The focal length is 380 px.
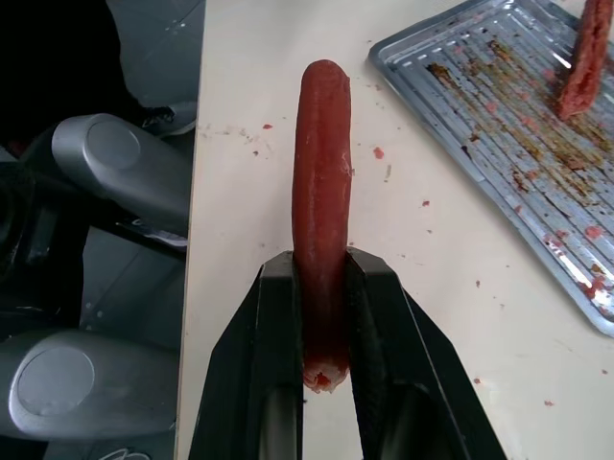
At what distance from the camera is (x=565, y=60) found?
0.249 m

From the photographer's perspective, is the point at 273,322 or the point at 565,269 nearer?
the point at 273,322

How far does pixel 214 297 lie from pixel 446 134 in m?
0.171

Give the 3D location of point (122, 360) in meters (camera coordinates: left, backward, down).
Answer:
(0.157, -0.332, 0.115)

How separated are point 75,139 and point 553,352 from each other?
430 millimetres

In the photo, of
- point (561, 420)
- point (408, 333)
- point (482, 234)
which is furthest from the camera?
point (482, 234)

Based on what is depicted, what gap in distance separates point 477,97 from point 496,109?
0.015 metres

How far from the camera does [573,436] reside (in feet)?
0.574

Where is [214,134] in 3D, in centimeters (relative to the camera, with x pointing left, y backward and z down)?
(5.7, -25.3, -6.5)

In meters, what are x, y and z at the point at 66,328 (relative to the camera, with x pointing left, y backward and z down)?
(0.205, -0.330, 0.085)

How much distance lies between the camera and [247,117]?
0.844ft

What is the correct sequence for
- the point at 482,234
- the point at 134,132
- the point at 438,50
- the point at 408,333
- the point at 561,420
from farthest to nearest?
the point at 134,132 → the point at 438,50 → the point at 482,234 → the point at 561,420 → the point at 408,333

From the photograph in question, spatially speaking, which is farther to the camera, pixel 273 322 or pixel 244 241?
pixel 244 241

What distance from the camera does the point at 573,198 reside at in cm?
21.4

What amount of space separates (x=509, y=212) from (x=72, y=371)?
0.339m

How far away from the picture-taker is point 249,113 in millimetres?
258

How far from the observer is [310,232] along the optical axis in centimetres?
8.6

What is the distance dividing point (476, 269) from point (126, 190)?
0.353 metres

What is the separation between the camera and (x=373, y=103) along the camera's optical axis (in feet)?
0.827

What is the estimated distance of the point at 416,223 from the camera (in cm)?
22.0

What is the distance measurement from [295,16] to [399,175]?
15.7 cm

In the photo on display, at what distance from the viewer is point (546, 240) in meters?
0.206

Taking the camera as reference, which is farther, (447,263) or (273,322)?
(447,263)
